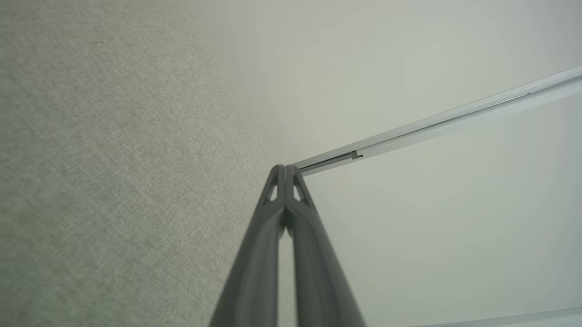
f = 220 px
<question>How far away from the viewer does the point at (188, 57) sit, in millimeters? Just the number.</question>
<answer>267</answer>
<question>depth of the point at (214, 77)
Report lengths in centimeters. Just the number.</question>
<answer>30.7</answer>
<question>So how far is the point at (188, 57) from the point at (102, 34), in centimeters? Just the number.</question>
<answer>10.2</answer>
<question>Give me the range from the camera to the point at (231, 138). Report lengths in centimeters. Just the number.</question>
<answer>28.5</answer>
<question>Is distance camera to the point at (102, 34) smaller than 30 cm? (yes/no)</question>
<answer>yes</answer>
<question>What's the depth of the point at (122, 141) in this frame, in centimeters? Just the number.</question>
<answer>15.9</answer>
